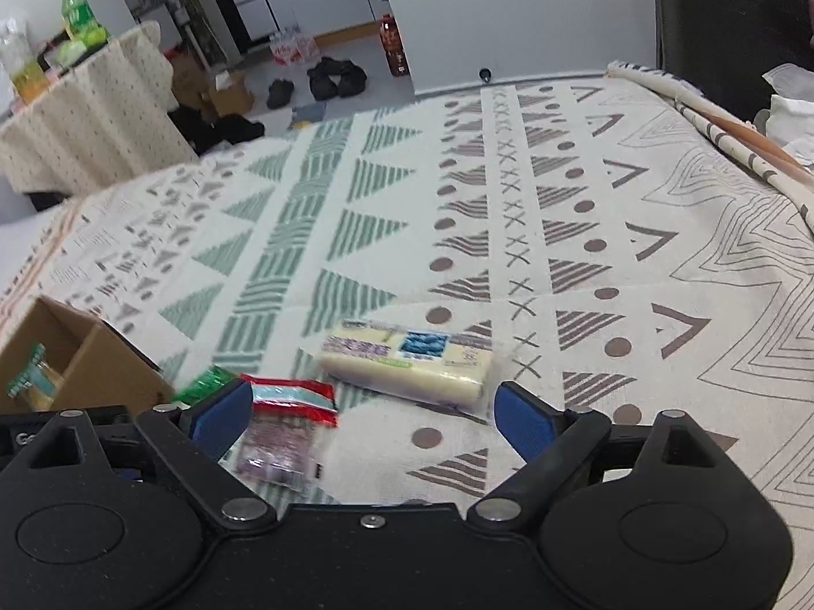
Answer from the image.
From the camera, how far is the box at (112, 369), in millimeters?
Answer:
Approximately 254 mm.
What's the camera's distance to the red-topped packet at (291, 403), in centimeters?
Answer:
Roughly 25.7 cm.
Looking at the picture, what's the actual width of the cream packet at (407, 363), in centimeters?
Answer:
Probably around 4.3 cm.
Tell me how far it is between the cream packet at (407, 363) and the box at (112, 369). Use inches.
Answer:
Around 7.9 in.
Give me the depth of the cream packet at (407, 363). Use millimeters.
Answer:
It's about 248 mm away.
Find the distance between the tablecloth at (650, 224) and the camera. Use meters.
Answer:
The depth is 0.279 m.
